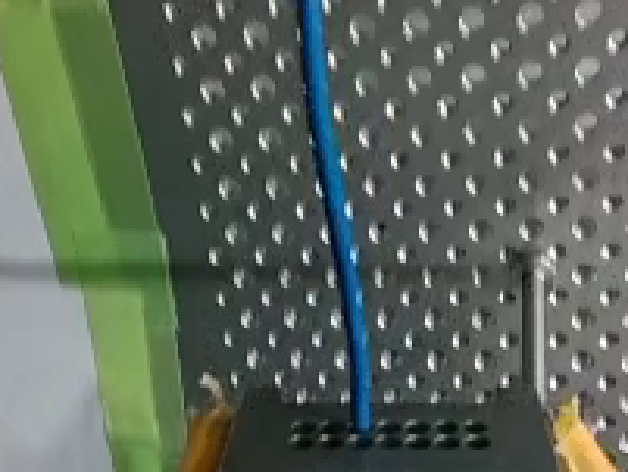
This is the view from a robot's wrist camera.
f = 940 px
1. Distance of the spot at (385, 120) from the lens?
14.1 in
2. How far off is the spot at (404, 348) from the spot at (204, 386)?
3.7 in
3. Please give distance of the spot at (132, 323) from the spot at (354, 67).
6.0 in
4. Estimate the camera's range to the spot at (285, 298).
15.6 in
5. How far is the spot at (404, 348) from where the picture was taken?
15.5 in
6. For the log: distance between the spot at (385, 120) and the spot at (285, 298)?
3.5 in
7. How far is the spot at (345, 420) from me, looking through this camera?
4.9 in
